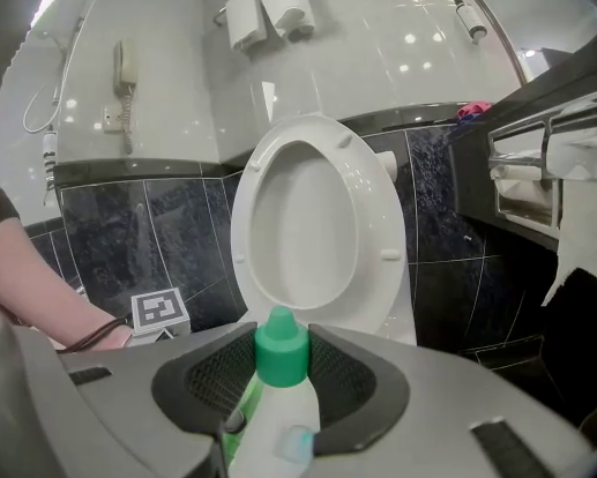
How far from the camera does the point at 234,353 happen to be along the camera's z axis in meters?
0.081

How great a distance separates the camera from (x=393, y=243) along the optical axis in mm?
255

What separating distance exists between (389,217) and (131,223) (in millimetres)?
598

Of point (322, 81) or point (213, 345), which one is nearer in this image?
point (213, 345)

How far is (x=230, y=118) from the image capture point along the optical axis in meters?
0.587

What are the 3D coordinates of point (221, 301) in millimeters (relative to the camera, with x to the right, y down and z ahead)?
(-304, 253, 636)

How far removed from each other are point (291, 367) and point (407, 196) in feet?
1.730

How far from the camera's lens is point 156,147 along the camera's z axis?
1.337ft

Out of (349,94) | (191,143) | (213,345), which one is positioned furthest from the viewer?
(191,143)

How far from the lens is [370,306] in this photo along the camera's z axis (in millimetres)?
268

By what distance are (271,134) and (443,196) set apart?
1.630ft

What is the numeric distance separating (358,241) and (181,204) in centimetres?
55.1

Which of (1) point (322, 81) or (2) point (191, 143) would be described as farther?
(2) point (191, 143)

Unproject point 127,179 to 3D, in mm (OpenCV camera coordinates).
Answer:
(-464, -160, 337)

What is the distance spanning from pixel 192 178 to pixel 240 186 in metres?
0.308

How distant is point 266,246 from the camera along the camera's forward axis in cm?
37.4

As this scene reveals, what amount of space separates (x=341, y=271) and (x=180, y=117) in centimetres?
73.2

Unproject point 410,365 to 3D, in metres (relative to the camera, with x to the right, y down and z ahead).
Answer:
(0.043, 0.048, 0.053)

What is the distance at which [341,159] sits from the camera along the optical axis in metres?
0.280

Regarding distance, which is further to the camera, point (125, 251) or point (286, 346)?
point (125, 251)

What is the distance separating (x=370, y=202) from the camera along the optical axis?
10.28 inches

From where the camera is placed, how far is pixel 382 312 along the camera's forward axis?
26.1 cm

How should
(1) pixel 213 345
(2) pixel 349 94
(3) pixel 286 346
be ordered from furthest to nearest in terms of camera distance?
1. (2) pixel 349 94
2. (3) pixel 286 346
3. (1) pixel 213 345
